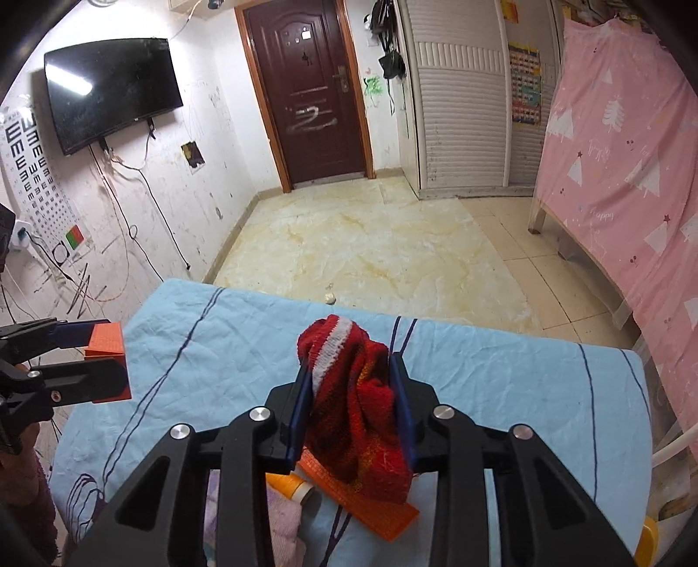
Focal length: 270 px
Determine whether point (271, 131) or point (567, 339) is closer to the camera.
Point (567, 339).
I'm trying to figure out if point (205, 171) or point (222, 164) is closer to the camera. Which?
Point (205, 171).
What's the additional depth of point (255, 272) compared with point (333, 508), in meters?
1.48 meters.
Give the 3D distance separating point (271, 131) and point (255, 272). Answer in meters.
1.41 meters.
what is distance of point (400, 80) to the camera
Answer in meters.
1.42 meters.
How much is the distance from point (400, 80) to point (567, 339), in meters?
1.92 meters.
